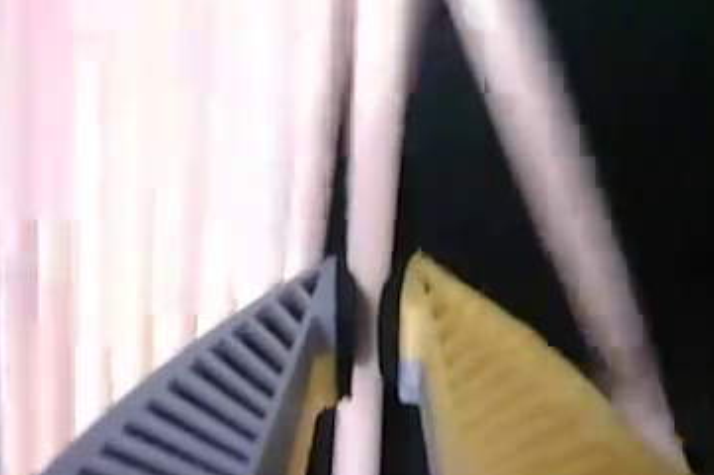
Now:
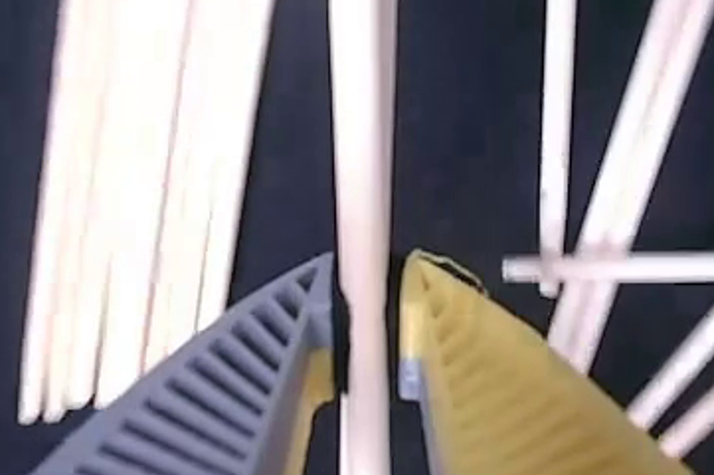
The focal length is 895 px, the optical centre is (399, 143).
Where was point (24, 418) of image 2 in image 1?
out of view
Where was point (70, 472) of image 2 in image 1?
on the gripper
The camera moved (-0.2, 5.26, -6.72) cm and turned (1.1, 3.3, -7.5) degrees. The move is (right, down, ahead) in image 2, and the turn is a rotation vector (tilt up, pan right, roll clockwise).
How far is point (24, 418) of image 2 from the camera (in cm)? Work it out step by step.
Same point in image 1: out of view, so can't triangulate
Depth by eye ≈ 22.1 cm
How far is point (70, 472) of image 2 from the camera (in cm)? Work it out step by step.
Same point in image 1: it moves with the camera, so can't triangulate
Depth by eye ≈ 8.6 cm
